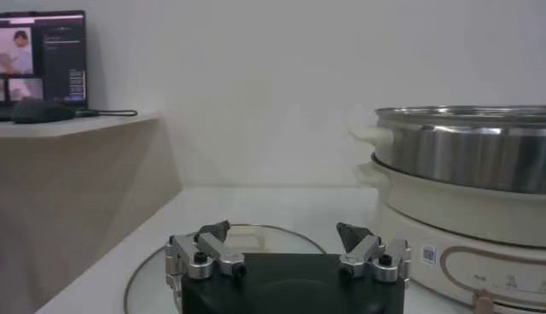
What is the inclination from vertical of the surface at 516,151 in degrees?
5
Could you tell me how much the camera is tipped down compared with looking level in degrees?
14
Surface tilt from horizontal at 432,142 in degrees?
89
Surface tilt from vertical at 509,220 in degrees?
3
